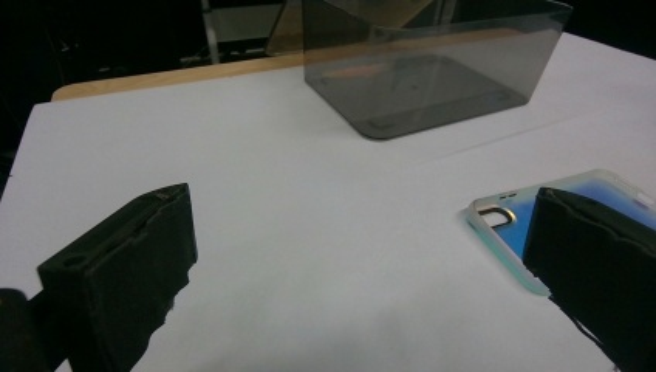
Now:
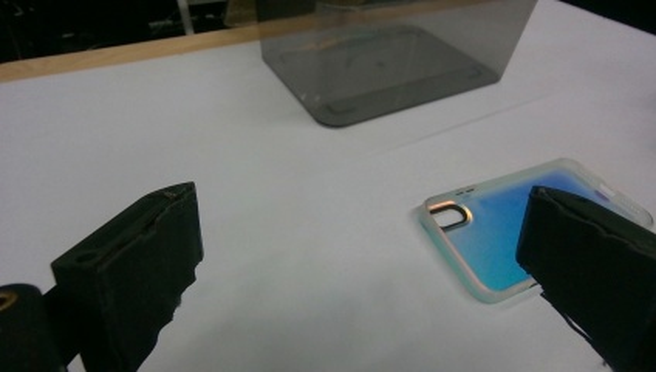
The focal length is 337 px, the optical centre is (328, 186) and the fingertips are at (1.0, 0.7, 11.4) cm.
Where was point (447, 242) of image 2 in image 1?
[498, 238]
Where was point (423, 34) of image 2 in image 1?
[451, 63]
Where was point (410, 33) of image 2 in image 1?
[440, 61]
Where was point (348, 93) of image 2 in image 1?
[391, 109]
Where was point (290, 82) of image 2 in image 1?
[333, 101]
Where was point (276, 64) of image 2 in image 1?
[318, 86]
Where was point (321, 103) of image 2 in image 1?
[364, 118]
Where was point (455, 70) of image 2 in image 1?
[486, 93]
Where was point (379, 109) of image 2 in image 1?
[420, 124]
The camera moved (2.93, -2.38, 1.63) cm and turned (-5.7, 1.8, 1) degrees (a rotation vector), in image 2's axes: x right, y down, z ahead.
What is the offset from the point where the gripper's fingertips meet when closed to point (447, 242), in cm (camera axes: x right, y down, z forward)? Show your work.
Match in image 1: (498, 238)
Lens distortion: small
With the camera's turn undone = (498, 238) rotated by (5.7, -1.8, -1) degrees = (484, 201)
Parallax in y = 201 - 242 = -41 px
Pixels from centre = 201 - 186 = 15 px
Depth = (focal length * move down - pixels from centre * move ahead) / parallax = (337 * (-2.38) - 15 * 1.63) / (-41) = (-802.06 - 24.45) / (-41) = -826.51 / (-41) = 20.2 cm
Right of the camera = (x - centre x) * depth / focal length = (447 - 328) * 20.2 / 337 = 7.1 cm
Down from the camera = (y - centre y) * depth / focal length = (242 - 186) * 20.2 / 337 = 3.4 cm
From the fingertips = (right, down, depth) - fingertips = (7.1, 3.4, 20.2) - (1.0, 0.7, 11.4) = (6.1, 2.7, 8.8) cm
Between the fingers? no
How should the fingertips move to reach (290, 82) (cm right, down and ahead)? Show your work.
Match in image 1: (333, 101)
Lens distortion: small
With the camera's turn undone = (333, 101) rotated by (5.7, -1.8, -1) degrees = (321, 64)
Parallax in x = 321 - 290 = 31 px
Pixels from centre = 321 - 328 = -7 px
Depth = (focal length * move right - pixels from centre * move ahead) / parallax = (337 * 2.93 - (-7) * 1.63) / 31 = (987.41 - (-11.41)) / 31 = 998.82 / 31 = 32.2 cm
Right of the camera = (x - centre x) * depth / focal length = (290 - 328) * 32.2 / 337 = -3.6 cm
Down from the camera = (y - centre y) * depth / focal length = (82 - 186) * 32.2 / 337 = -9.9 cm
From the fingertips = (right, down, depth) - fingertips = (-3.6, -9.9, 32.2) - (1.0, 0.7, 11.4) = (-4.6, -10.6, 20.8) cm
Between the fingers? no
